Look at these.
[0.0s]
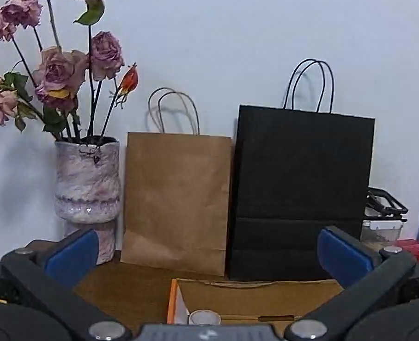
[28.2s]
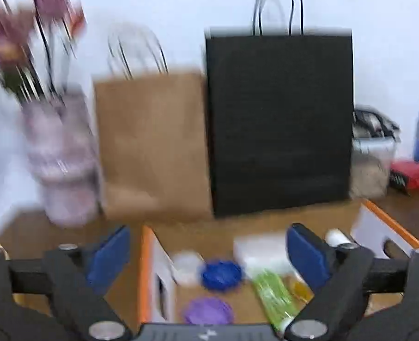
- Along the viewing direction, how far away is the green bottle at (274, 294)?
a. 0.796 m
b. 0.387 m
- b
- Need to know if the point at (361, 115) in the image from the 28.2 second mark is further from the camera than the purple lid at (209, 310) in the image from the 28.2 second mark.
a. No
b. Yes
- b
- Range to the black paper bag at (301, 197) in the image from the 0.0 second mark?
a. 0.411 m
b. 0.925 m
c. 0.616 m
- c
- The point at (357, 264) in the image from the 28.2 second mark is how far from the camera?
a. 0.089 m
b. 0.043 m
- a
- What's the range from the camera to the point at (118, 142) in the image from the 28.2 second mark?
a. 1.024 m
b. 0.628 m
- b
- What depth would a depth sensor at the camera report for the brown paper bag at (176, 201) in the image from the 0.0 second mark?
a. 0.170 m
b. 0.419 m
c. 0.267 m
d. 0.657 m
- d
